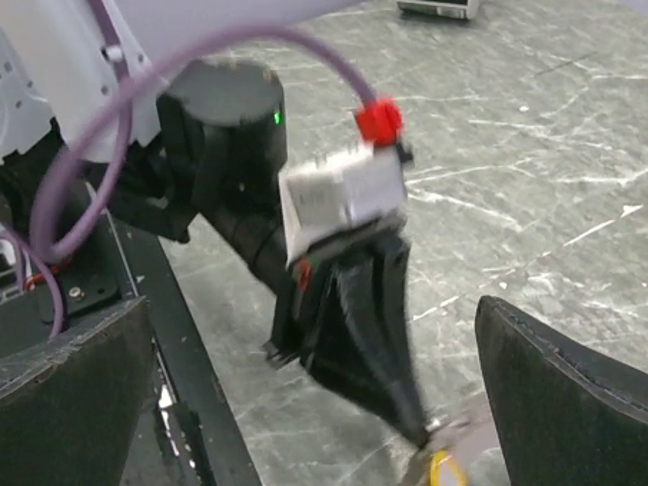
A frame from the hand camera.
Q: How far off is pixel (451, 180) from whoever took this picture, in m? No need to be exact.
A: 0.58 m
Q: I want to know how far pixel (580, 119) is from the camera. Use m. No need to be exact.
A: 0.63 m
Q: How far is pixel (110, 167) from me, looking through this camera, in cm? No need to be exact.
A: 34 cm
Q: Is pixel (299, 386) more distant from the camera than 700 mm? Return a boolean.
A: false
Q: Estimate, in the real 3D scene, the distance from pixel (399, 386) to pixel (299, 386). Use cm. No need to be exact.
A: 15 cm
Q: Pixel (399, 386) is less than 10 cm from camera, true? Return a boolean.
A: false
